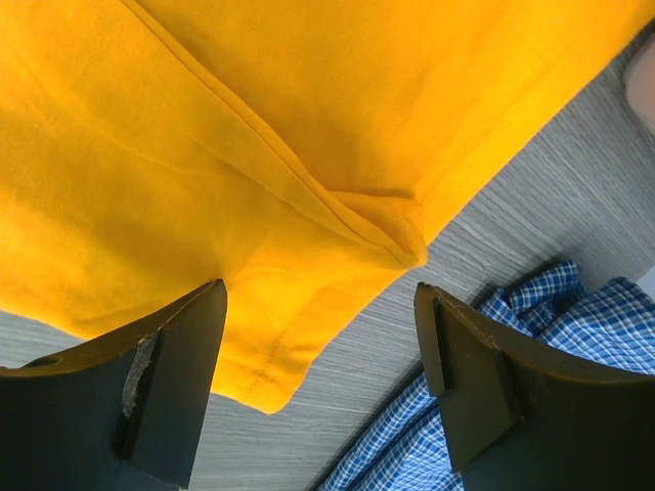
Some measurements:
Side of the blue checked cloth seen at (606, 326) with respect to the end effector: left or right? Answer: Right
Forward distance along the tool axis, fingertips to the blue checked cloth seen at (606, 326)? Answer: Approximately 0.017 m
